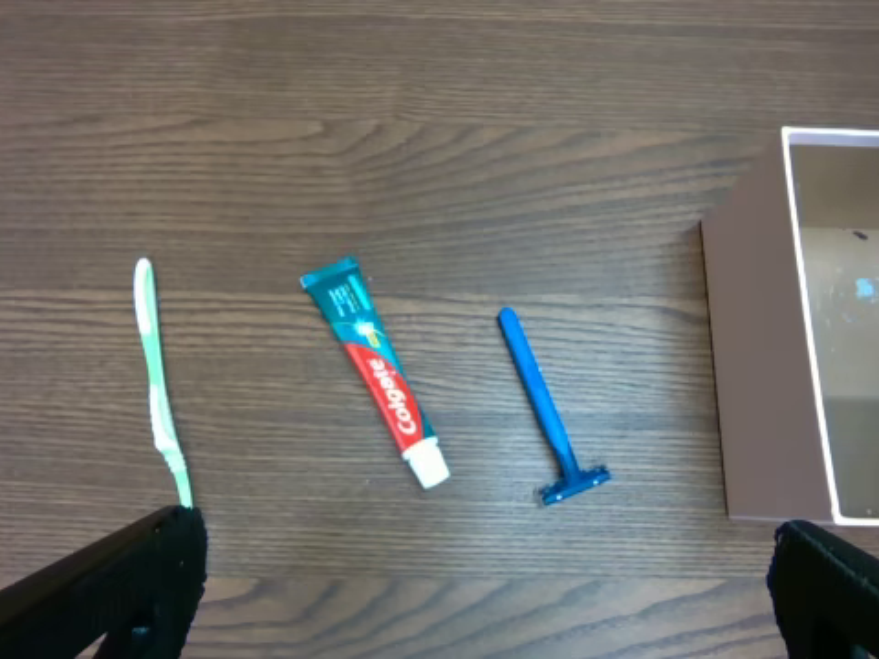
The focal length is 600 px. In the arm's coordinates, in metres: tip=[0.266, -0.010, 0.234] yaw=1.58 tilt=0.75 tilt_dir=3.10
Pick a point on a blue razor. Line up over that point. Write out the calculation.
Blue razor: at (579, 478)
Going straight down, the gripper lands at: (460, 521)
Gap right in the picture ≈ 0.066 m
Gap up in the picture ≈ 0.023 m
Picture right, in the arm's axes = (cos(yaw), sin(yaw)) = (cos(1.58), sin(1.58)) = (-0.009, 1.000)
Picture up, in the arm's axes = (-sin(yaw), cos(yaw)) = (-1.000, -0.009)
Move = gap right · picture right + gap up · picture up = 0.066 · (-0.009, 1.000) + 0.023 · (-1.000, -0.009) = (-0.024, 0.066) m
Goal = tip + move = (0.266, -0.010) + (-0.024, 0.066) = (0.242, 0.056) m
Length of the move = √((-0.024)² + 0.066²) = 0.070 m
Already lined up (within 0.02 m)? 0.070 ≥ 0.02, so no
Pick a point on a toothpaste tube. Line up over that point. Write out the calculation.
Toothpaste tube: at (334, 284)
Going straight down, the gripper lands at: (460, 521)
Gap right in the picture ≈ -0.078 m
Gap up in the picture ≈ 0.132 m
Picture right, in the arm's axes = (cos(yaw), sin(yaw)) = (cos(1.58), sin(1.58)) = (-0.009, 1.000)
Picture up, in the arm's axes = (-sin(yaw), cos(yaw)) = (-1.000, -0.009)
Move = gap right · picture right + gap up · picture up = -0.078 · (-0.009, 1.000) + 0.132 · (-1.000, -0.009) = (-0.131, -0.079) m
Goal = tip + move = (0.266, -0.010) + (-0.131, -0.079) = (0.135, -0.089) m
Length of the move = √((-0.131)² + (-0.079)²) = 0.153 m
Already lined up (within 0.02 m)? 0.153 ≥ 0.02, so no
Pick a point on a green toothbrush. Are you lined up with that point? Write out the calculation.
Green toothbrush: at (143, 273)
Going straight down, the gripper lands at: (460, 521)
Gap right in the picture ≈ -0.192 m
Gap up in the picture ≈ 0.137 m
Picture right, in the arm's axes = (cos(yaw), sin(yaw)) = (cos(1.58), sin(1.58)) = (-0.009, 1.000)
Picture up, in the arm's axes = (-sin(yaw), cos(yaw)) = (-1.000, -0.009)
Move = gap right · picture right + gap up · picture up = -0.192 · (-0.009, 1.000) + 0.137 · (-1.000, -0.009) = (-0.135, -0.193) m
Goal = tip + move = (0.266, -0.010) + (-0.135, -0.193) = (0.131, -0.203) m
Length of the move = √((-0.135)² + (-0.193)²) = 0.236 m
Lined up (within 0.02 m)? 0.236 ≥ 0.02, so no
